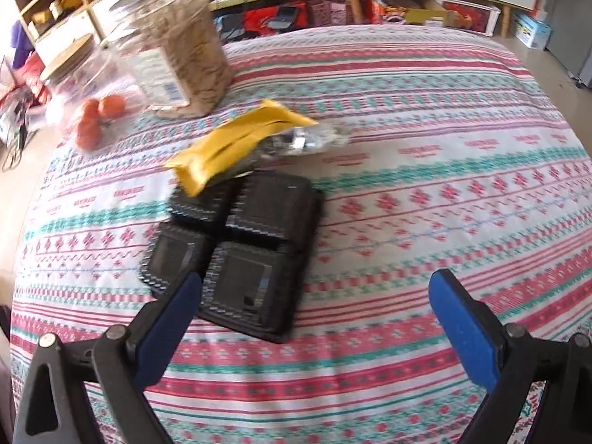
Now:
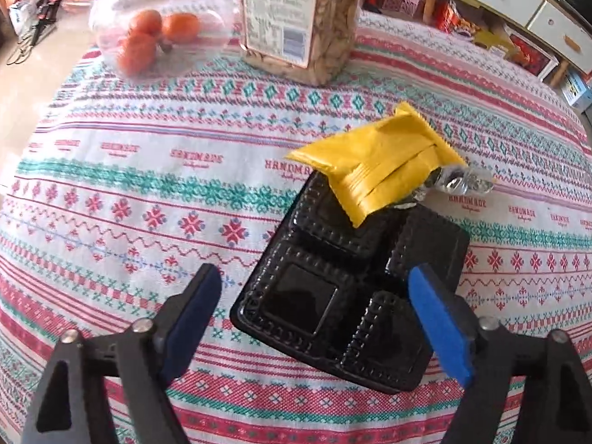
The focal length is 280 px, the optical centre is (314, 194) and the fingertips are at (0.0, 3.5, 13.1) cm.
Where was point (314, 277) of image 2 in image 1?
[178, 242]
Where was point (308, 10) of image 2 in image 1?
[166, 66]
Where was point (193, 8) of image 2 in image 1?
[116, 89]
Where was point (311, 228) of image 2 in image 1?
[177, 209]
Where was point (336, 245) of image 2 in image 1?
[194, 216]
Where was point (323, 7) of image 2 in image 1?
[173, 59]
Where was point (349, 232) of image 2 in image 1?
[201, 204]
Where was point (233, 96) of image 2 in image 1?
[149, 144]
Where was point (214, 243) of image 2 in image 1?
[141, 244]
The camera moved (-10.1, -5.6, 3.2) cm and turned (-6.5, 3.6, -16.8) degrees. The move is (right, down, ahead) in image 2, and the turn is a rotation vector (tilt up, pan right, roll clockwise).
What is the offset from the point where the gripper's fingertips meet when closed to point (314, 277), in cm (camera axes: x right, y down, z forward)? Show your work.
Same point in image 1: (178, 242)
Lens distortion: too large to triangulate
Estimated depth ~ 12.7 cm
Right of the camera = (x - centre x) * depth / focal length = (314 - 314) * 12.7 / 280 = 0.0 cm
Down from the camera = (y - centre y) * depth / focal length = (277 - 194) * 12.7 / 280 = 3.8 cm
Offset = (right, down, depth) - fingertips = (0.0, 3.8, 12.7) - (0.0, 3.5, 13.1) = (0.0, 0.3, -0.4) cm
Would the fingertips close on that exact spot? yes
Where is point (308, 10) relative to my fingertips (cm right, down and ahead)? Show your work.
Same point in image 1: (166, 66)
Lens distortion: too large to triangulate
Estimated depth ~ 15.5 cm
Right of the camera ~ -0.4 cm
Down from the camera ~ -12.1 cm
Offset = (right, down, depth) - fingertips = (-0.4, -12.1, 15.5) - (0.0, 3.5, 13.1) = (-0.4, -15.6, 2.4) cm
Would the fingertips close on that exact spot? no
